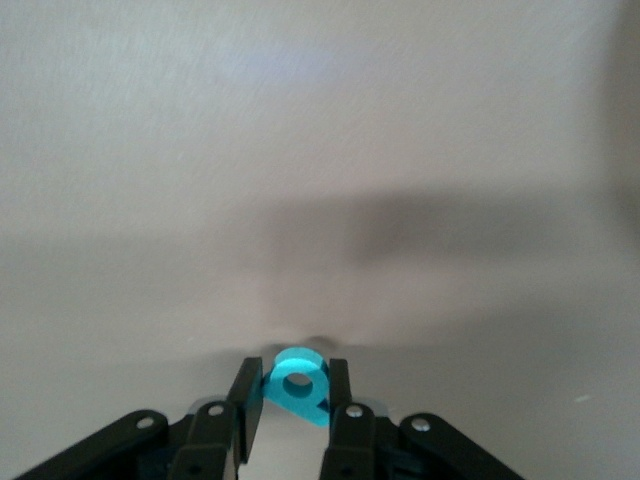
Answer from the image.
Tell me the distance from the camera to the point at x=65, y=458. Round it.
The camera is 10 cm from the point at x=65, y=458.
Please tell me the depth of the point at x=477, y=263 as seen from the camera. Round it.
16 cm.
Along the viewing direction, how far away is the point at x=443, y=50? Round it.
Roughly 14 cm from the viewpoint.
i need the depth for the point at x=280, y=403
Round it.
Close to 15 cm.
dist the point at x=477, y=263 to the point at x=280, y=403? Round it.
~10 cm
